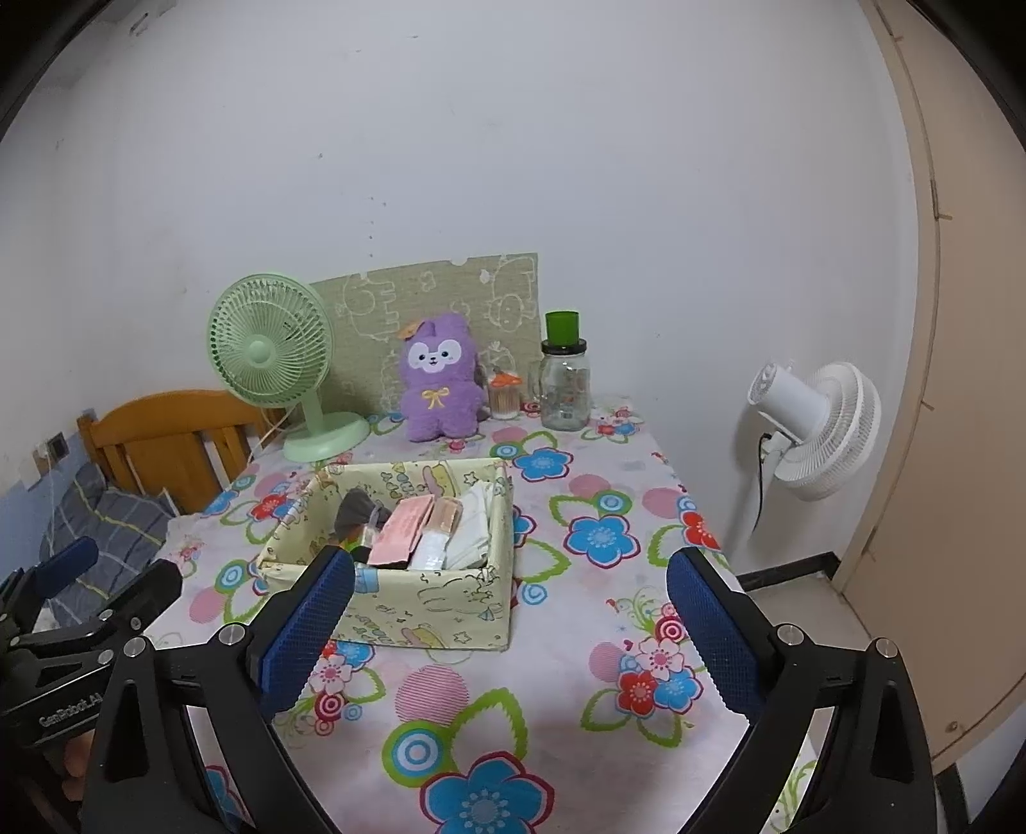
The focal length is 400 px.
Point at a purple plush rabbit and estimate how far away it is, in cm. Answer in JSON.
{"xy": [443, 398], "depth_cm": 61.7}
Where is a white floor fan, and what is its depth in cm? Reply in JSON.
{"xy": [828, 415], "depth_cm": 54.9}
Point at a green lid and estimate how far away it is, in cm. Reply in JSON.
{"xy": [561, 323], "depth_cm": 56.5}
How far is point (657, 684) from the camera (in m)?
0.242
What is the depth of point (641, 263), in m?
0.642
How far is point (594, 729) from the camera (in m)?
0.217
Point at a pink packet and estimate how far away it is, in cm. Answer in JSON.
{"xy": [397, 539], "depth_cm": 31.0}
